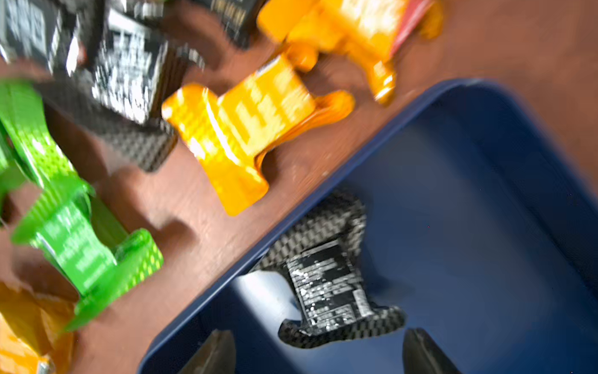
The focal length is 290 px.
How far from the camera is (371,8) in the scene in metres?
0.126

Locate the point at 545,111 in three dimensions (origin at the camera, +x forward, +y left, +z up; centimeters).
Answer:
(13.7, -12.8, 3.6)

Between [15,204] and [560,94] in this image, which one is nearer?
[560,94]

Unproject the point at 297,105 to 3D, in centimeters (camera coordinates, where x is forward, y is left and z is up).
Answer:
(14.1, 0.0, 3.7)

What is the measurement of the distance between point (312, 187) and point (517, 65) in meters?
0.122

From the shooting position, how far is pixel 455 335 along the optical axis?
6.15 inches

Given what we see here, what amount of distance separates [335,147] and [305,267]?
6.1 centimetres

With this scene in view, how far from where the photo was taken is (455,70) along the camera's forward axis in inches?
5.61

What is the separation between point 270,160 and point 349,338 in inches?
3.74

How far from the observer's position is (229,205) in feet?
0.521

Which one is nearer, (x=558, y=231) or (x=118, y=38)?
(x=558, y=231)

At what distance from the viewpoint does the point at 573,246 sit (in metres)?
0.127

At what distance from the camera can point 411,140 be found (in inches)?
5.84

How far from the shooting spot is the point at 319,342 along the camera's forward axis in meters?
0.141

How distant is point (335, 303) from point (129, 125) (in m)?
0.134

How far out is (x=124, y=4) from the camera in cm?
15.2

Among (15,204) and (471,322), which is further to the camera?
(15,204)
